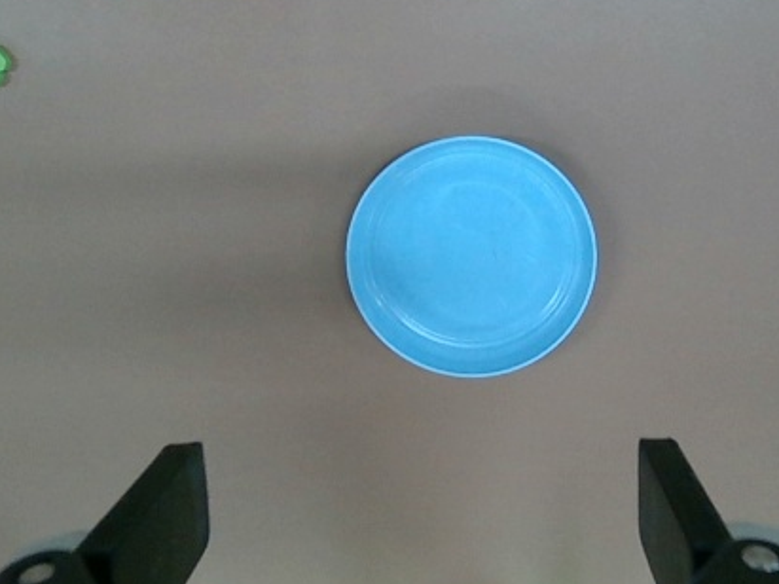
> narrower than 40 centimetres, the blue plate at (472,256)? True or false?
true
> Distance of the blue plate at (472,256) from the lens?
59.5 centimetres
